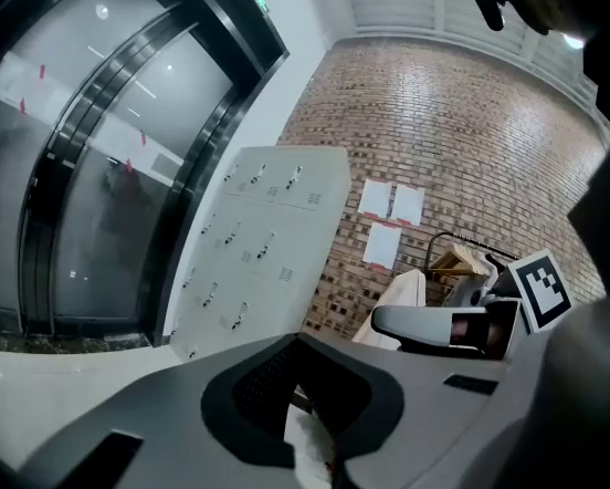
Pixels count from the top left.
[INFO] the spot at pixel column 417, row 248/the spot at pixel column 410, row 148 closer to camera: The spot at pixel column 417, row 248
[INFO] more remote of the spot at pixel column 190, row 196 and the spot at pixel column 282, row 303: The spot at pixel column 190, row 196
[INFO] farther-by the spot at pixel column 391, row 112 vs the spot at pixel column 428, row 199: 265 mm
[INFO] the spot at pixel column 306, row 157 camera depth: 1011 mm
